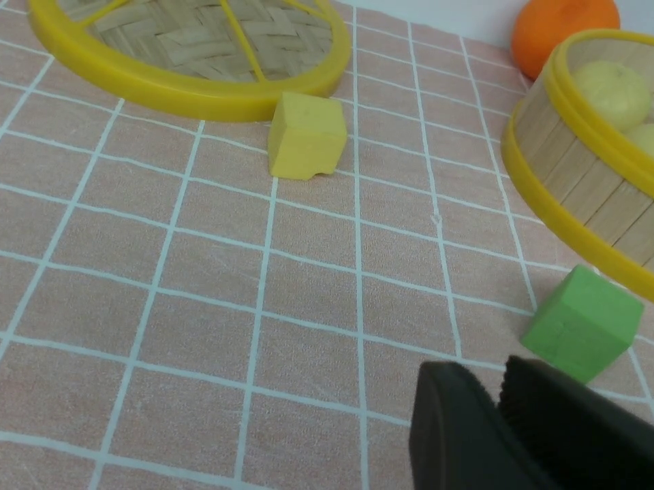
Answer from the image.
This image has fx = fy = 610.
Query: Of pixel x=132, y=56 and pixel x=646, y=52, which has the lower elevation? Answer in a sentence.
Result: It's pixel x=132, y=56.
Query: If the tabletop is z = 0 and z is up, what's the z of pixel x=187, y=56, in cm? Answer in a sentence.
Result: Its height is 2.1 cm.
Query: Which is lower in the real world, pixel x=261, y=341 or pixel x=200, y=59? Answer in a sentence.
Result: Pixel x=261, y=341 is lower.
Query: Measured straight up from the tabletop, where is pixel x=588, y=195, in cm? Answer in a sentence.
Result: Its height is 3.2 cm.
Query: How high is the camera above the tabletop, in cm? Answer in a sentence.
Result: The camera is at 20.9 cm.
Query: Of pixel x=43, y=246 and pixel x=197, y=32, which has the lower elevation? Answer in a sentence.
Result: Pixel x=43, y=246 is lower.
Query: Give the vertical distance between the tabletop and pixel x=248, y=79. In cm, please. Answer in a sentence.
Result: It's 1.9 cm up.
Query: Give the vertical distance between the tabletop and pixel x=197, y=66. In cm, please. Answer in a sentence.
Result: It's 1.9 cm up.
